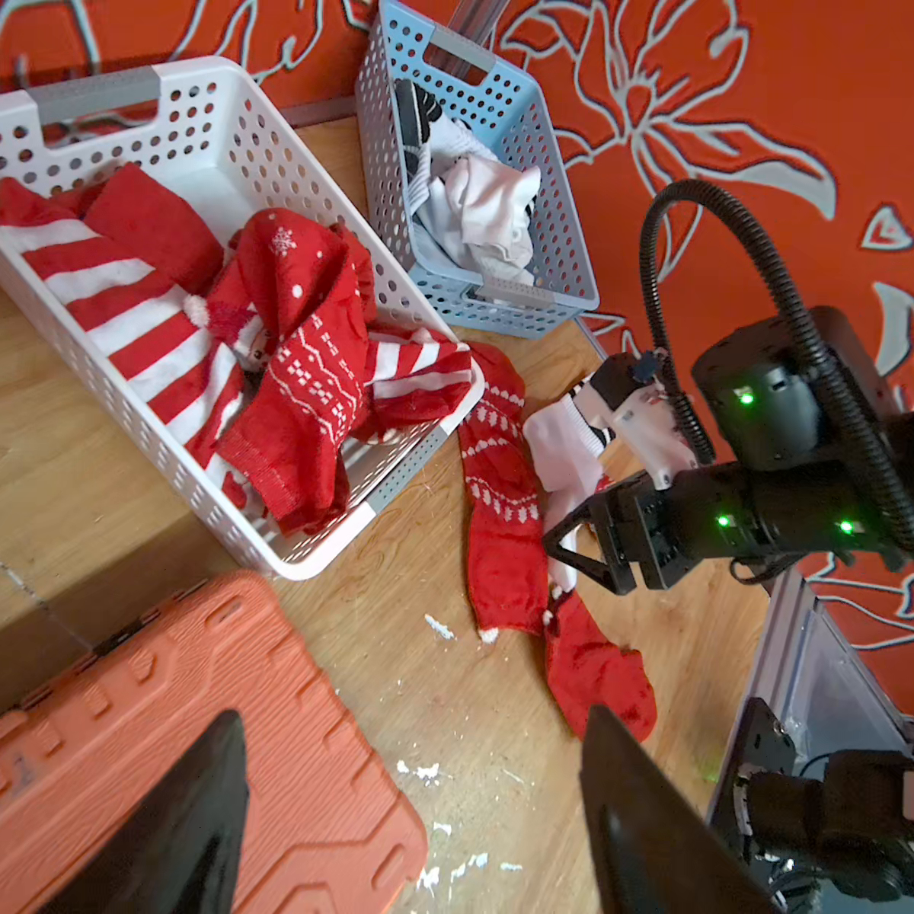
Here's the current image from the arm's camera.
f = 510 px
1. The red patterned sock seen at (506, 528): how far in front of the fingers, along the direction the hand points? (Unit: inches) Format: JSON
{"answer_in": 12.0}
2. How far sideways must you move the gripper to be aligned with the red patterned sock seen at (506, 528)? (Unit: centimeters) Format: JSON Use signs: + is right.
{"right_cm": 8.3}
